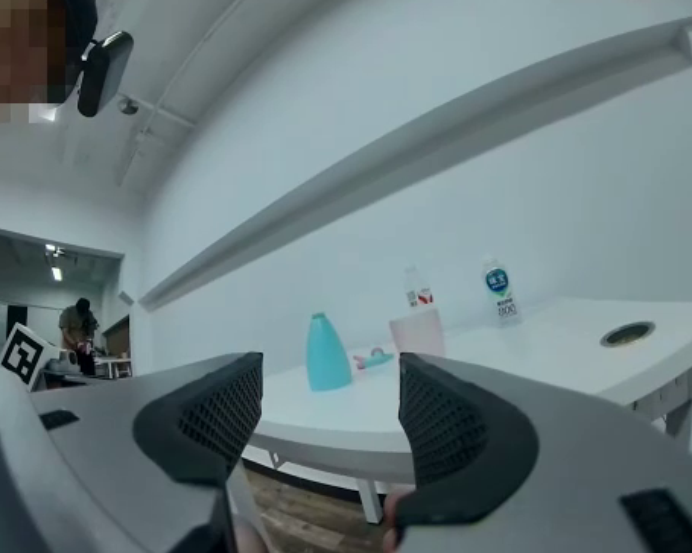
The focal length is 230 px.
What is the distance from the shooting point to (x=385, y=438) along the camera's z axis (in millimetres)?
202

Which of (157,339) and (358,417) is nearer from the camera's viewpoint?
(358,417)

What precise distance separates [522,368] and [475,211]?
64.4cm

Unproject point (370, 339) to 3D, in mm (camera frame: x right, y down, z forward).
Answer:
(99, 256, 928)

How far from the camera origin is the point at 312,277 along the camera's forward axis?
1099 millimetres

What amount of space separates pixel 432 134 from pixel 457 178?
21.5 centimetres

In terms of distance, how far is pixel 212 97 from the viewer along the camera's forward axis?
5.674ft

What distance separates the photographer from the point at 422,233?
84.1 cm

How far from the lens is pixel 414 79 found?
704 millimetres

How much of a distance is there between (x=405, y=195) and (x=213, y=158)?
1.564 metres

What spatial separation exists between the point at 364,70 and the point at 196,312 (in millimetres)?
2063

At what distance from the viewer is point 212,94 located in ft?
5.560

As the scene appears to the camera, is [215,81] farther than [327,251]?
Yes

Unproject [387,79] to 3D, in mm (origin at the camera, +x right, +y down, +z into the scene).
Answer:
(193, -833, 769)

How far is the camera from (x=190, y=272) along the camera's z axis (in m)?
1.753

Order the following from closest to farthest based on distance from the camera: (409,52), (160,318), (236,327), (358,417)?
(358,417), (409,52), (236,327), (160,318)

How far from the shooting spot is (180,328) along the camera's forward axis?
1903mm

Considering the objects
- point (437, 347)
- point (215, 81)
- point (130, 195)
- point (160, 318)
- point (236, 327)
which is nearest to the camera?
point (437, 347)

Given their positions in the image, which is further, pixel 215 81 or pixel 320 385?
pixel 215 81

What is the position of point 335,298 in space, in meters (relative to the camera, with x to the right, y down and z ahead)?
(-0.047, 0.099, 1.026)

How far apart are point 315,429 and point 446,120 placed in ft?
3.285

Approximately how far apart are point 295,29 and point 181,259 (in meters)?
2.123

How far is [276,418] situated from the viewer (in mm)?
297
